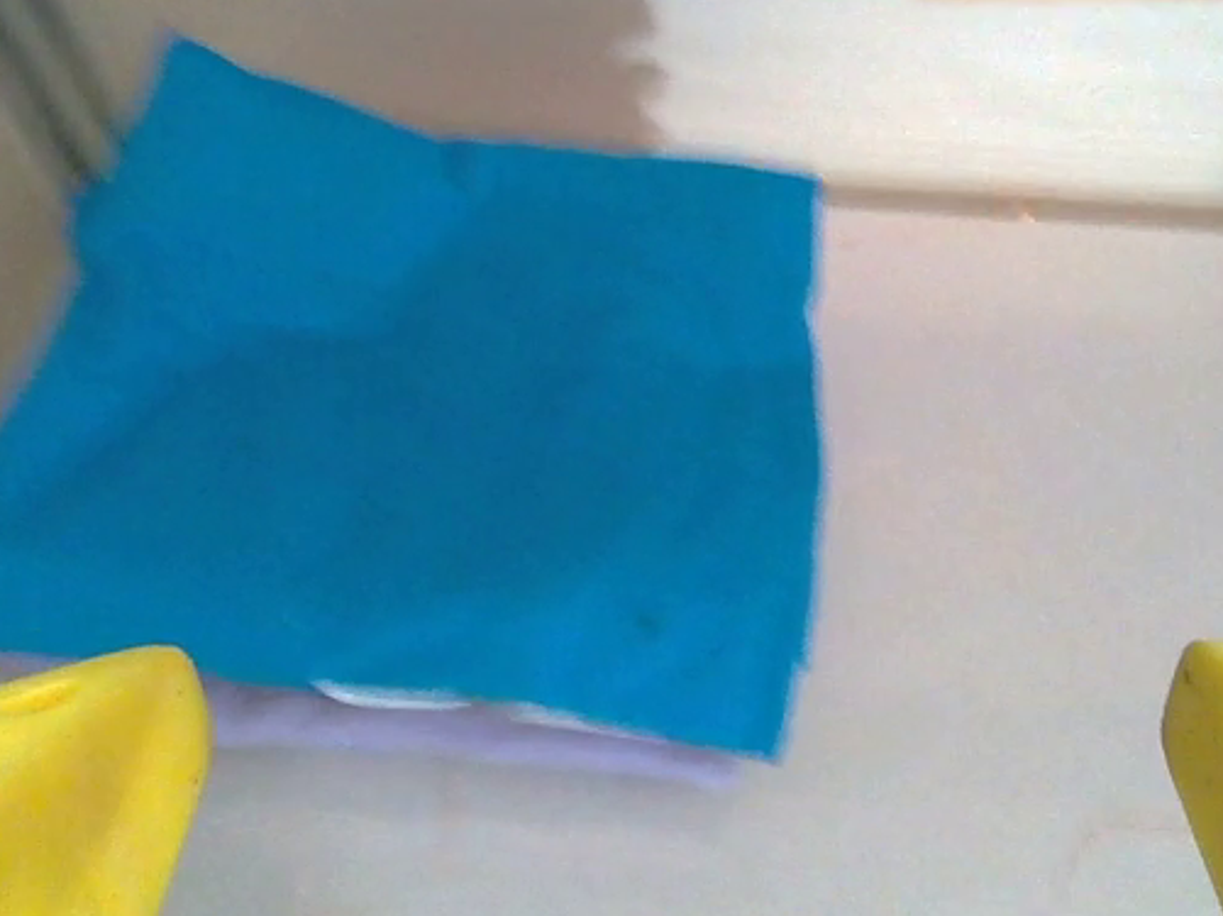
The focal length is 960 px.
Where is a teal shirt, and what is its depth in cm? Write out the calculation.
Location: (423, 414)
Edges: (42, 357), (817, 525)
Size in pixels = √((817 - 42)² + (525 - 357)²) = 793 px
Physical size ≈ 22.6 cm
Distance = focal length × physical size / size in pixels = 960 × 22.6 / 793 = 27.4 cm
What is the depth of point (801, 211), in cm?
34.0
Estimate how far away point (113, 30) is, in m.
0.453
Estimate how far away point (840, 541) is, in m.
0.388
